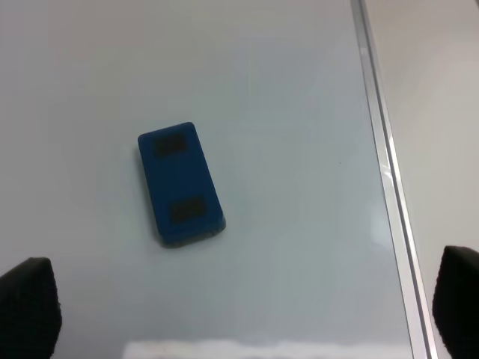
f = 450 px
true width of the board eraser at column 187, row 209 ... 2.1 inches
